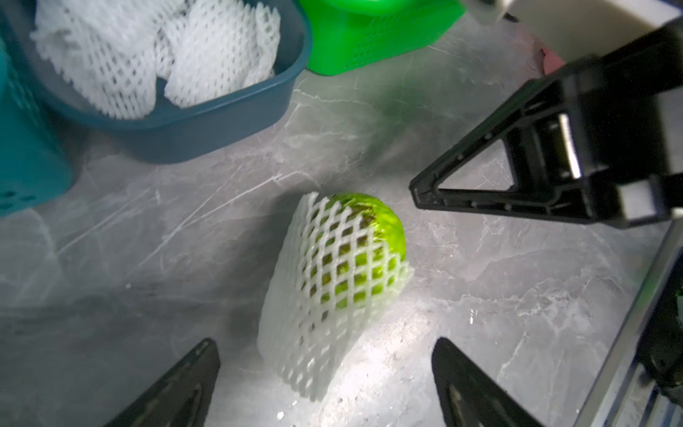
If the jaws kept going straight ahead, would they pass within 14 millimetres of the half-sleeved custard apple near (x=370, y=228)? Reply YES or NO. NO.
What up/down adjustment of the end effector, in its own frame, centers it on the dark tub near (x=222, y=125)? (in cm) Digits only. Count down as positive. -6.5
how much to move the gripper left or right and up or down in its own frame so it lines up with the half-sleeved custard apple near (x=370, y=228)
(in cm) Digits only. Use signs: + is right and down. [2.2, -2.1]
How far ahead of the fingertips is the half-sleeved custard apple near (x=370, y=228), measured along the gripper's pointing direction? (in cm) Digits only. 5.4
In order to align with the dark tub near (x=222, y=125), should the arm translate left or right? left
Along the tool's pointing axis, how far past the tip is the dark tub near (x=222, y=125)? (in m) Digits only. 0.110
